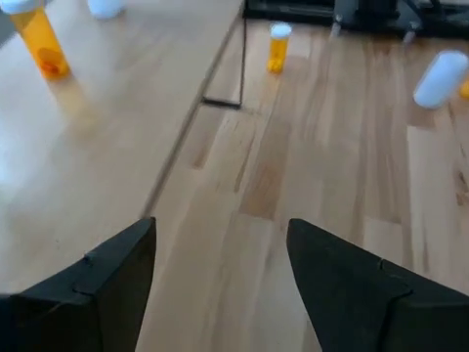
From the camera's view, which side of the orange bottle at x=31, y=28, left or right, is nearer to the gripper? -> right
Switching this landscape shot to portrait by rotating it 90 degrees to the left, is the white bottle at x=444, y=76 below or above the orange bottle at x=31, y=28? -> above
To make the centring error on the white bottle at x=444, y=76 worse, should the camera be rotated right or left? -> left
